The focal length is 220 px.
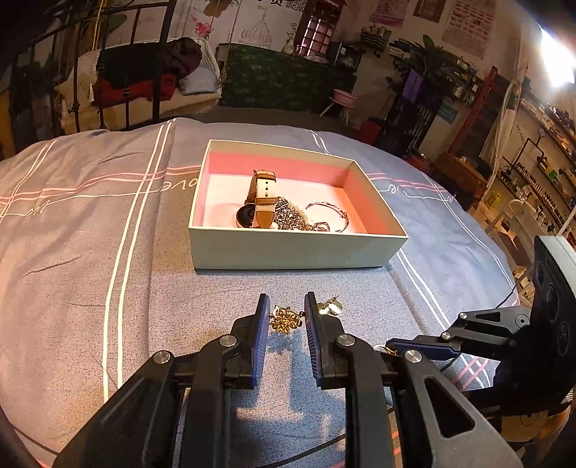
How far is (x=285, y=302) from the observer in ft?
0.566

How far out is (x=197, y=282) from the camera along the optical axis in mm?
166

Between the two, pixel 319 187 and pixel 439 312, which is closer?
pixel 439 312

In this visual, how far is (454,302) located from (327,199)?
22.3cm

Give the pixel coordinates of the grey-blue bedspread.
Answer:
(90, 252)

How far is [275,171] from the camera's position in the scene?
11.23 inches

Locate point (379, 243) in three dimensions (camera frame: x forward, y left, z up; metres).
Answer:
(0.194, -0.085, 0.000)

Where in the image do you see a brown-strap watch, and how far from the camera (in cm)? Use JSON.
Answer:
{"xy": [261, 196], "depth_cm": 18.1}

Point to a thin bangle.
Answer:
[329, 216]

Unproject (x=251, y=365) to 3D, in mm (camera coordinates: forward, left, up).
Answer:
(70, 13, -44)

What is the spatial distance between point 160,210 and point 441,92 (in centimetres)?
286.5

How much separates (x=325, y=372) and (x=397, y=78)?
3.211m

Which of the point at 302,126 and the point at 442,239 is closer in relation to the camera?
the point at 442,239

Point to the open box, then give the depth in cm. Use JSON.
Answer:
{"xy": [295, 250], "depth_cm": 17.8}

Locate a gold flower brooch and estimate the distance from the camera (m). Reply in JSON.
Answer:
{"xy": [286, 319], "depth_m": 0.135}

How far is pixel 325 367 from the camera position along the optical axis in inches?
2.74

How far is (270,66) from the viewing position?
1.855 m

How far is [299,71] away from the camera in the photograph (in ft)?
6.735

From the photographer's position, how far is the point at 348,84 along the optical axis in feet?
8.153

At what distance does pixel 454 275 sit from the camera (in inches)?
10.07

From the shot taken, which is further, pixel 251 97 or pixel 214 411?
pixel 251 97

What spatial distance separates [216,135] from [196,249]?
0.924 feet
